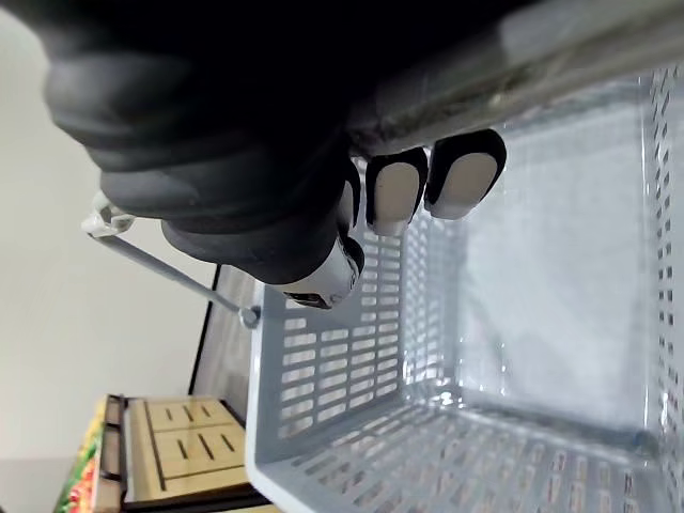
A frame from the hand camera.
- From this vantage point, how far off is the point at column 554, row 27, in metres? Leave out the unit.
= 0.046
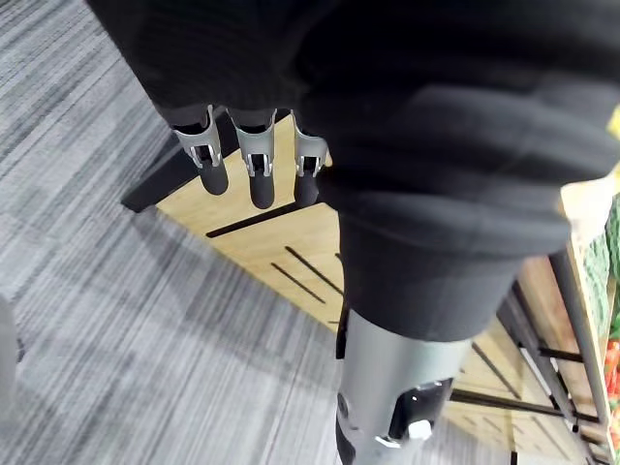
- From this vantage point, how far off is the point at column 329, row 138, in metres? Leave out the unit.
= 0.061
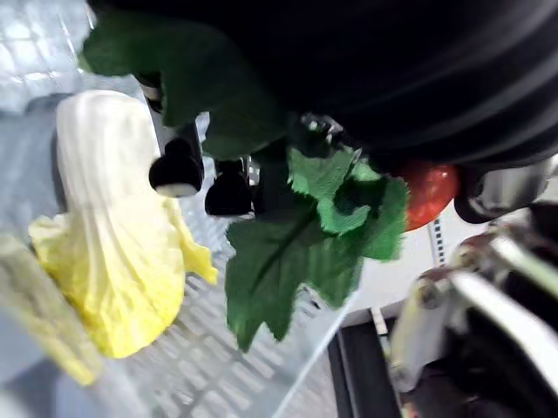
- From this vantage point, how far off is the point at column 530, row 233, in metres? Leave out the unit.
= 0.088
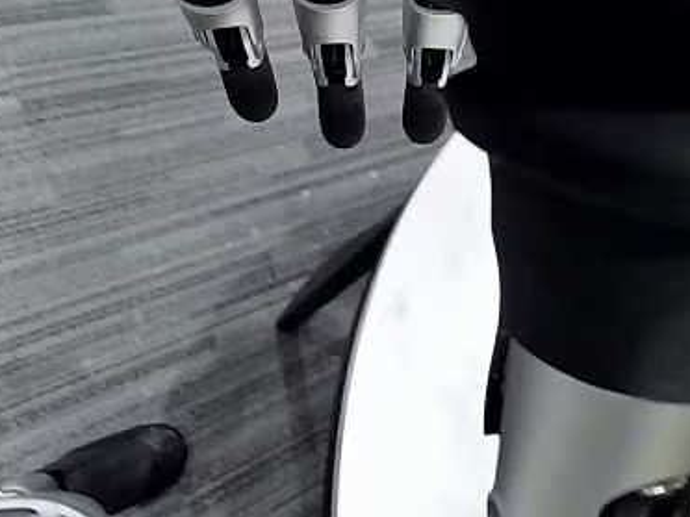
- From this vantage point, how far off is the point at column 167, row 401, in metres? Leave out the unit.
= 0.659
